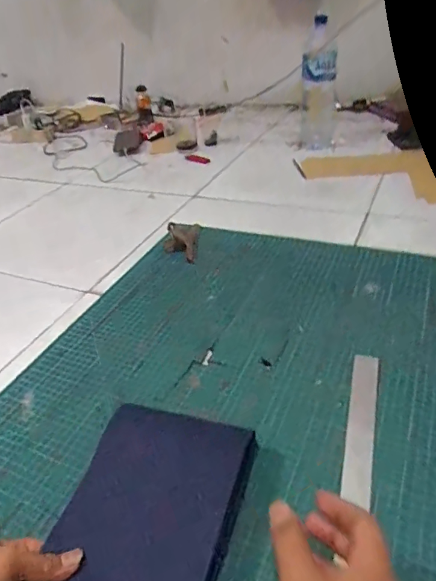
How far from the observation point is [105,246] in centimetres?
125.7

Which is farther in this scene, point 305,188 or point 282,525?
point 305,188

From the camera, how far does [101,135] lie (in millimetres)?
1477

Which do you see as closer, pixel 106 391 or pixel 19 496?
pixel 19 496

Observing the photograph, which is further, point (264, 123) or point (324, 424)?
point (264, 123)

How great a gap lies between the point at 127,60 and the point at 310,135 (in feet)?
2.839

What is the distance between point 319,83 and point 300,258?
58.7cm

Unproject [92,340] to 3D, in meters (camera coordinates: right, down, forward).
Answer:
(-0.187, 0.075, 0.645)

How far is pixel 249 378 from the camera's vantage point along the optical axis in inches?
21.83

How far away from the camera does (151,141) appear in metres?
1.335

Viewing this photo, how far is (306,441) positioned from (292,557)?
219 mm

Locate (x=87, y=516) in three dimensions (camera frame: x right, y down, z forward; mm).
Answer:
(-125, 216, 415)

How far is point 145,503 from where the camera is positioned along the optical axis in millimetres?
425

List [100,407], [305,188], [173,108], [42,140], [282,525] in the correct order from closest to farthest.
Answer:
[282,525] → [100,407] → [305,188] → [42,140] → [173,108]

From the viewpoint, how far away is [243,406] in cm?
52.0

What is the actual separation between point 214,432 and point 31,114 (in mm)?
1584

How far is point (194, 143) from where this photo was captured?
124.8 cm

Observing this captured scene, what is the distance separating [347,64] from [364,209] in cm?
44.9

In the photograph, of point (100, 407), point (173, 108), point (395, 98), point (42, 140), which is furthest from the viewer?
point (173, 108)

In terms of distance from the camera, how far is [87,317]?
0.691m

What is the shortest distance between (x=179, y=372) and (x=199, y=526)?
200 mm

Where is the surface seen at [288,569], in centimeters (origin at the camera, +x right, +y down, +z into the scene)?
(4.2, 16.4, 25.5)

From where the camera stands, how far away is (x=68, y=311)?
713 millimetres
